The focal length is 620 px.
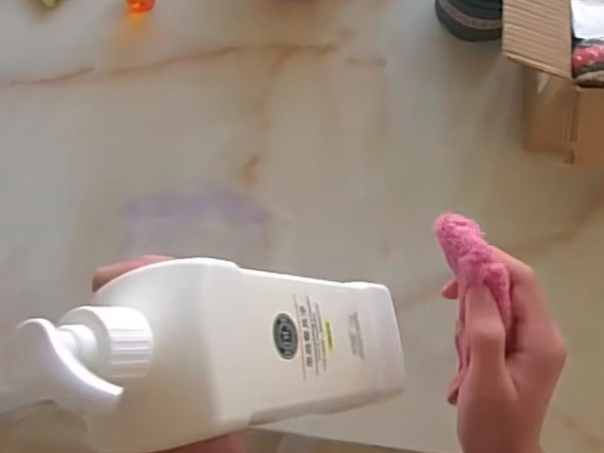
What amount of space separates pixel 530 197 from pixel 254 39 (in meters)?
0.41

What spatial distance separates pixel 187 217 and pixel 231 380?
46.7cm

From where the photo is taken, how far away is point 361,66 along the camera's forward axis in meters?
0.78

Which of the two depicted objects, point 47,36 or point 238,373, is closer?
point 238,373

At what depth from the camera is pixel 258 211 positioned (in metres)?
0.75

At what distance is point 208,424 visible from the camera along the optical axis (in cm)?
28.8

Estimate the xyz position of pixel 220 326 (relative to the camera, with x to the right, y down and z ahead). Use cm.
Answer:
(-3.5, 4.4, 29.5)

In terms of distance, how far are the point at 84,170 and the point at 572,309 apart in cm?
61.0

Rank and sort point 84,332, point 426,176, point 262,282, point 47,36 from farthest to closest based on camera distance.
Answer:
point 47,36, point 426,176, point 262,282, point 84,332

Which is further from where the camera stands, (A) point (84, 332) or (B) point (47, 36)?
(B) point (47, 36)

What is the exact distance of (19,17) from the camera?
2.680 ft

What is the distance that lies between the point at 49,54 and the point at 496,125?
0.58 meters

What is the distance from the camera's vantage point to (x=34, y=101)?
813 millimetres

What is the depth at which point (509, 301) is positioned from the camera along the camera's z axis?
1.196 feet

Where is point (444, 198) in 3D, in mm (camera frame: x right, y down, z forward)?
(172, -34, 734)

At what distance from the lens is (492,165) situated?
0.74 m

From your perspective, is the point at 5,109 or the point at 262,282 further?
the point at 5,109

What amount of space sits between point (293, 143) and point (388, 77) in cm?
15.2

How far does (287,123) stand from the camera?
76.6 centimetres

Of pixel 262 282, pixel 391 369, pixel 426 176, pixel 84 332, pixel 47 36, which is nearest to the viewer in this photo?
pixel 84 332

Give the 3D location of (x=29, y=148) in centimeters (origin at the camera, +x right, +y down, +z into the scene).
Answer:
(-33.9, -10.2, 81.7)

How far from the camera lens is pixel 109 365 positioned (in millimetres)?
264

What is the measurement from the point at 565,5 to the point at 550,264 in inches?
11.49
